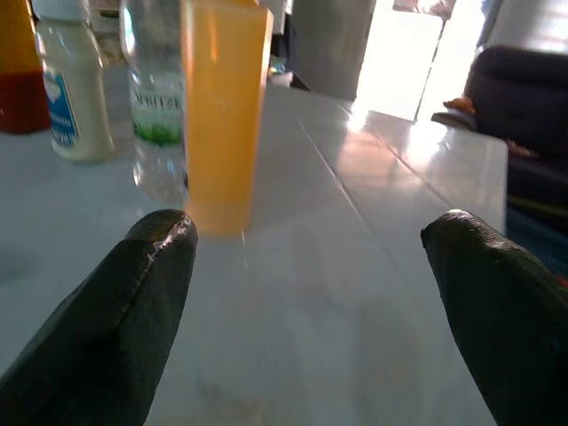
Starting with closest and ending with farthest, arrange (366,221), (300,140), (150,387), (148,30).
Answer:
(150,387) → (148,30) → (366,221) → (300,140)

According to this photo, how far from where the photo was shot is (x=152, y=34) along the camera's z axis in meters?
0.238

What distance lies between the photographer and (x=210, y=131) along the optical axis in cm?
23.3

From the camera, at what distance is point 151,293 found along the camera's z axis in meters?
0.068

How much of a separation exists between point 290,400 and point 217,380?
0.035m

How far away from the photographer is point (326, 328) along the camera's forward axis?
0.666 ft

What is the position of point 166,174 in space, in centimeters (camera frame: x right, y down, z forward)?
(-9.4, -2.8, 28.8)

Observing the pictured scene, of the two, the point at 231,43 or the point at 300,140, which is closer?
the point at 231,43

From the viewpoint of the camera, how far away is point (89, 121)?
0.324 meters

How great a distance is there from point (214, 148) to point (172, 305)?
0.170 metres

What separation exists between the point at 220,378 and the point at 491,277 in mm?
135

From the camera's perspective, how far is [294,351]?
0.187 metres

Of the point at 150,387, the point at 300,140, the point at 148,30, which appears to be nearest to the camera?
the point at 150,387

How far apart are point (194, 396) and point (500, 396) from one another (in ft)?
0.420

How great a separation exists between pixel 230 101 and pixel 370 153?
0.313 meters

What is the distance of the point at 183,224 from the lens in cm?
9.4

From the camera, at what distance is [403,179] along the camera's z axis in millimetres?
428

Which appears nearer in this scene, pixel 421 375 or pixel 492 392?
pixel 492 392

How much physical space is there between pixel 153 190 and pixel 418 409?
0.770ft

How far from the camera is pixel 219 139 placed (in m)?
0.236

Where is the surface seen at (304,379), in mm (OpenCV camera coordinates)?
(10, 83, 174)

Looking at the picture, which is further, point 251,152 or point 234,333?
point 251,152

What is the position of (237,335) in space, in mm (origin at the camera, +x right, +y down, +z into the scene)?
(-25, 67, 191)
